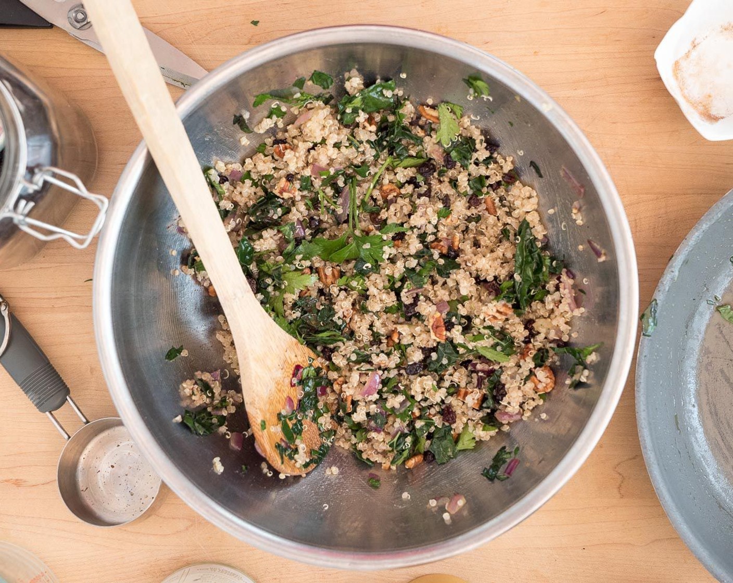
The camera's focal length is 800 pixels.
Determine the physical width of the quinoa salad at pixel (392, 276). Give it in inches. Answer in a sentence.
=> The quinoa salad at pixel (392, 276) has a width of 9.7 inches.
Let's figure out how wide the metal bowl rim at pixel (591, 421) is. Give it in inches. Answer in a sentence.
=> In reality, the metal bowl rim at pixel (591, 421) is 11.0 inches wide.
